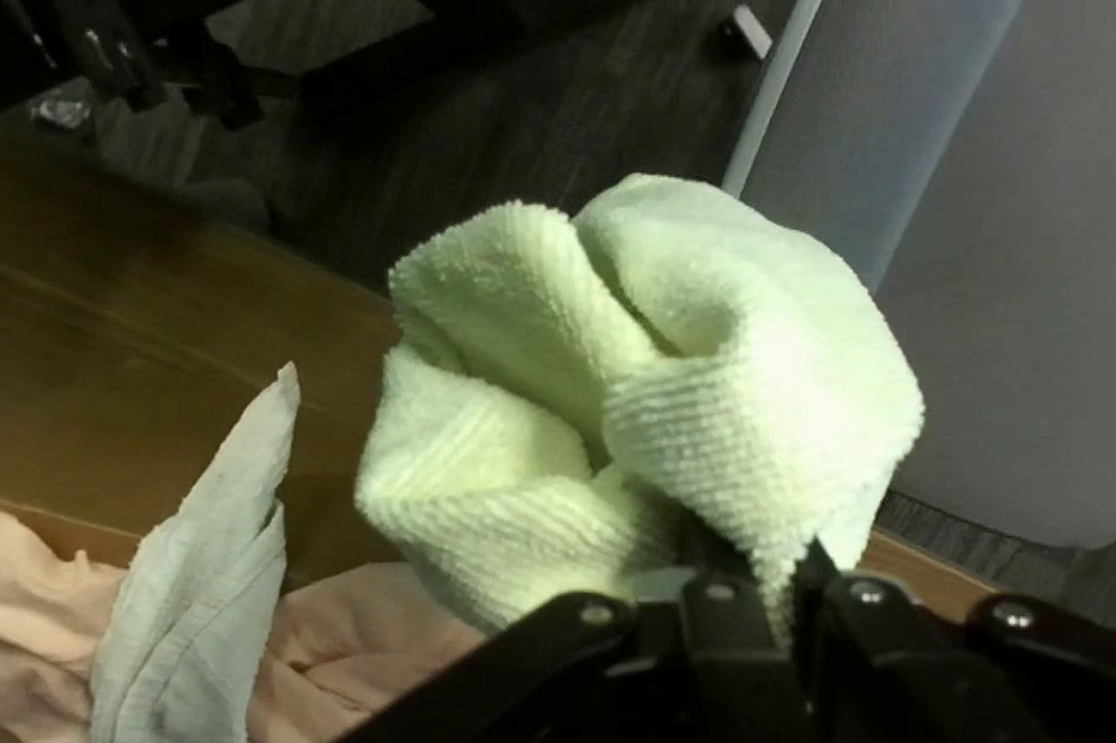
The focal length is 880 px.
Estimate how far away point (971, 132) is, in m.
0.799
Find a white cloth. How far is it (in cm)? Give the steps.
Location: (183, 641)
Edges: (114, 604), (270, 623)
Apparent size = √((270 − 114)² + (623 − 604)²) = 157 px
True size ≈ 7.9 cm
Distance from the camera = focal length × true size / apparent size = 880 × 7.9 / 157 = 44.3 cm
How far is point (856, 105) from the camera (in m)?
0.334
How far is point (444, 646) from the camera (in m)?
0.467
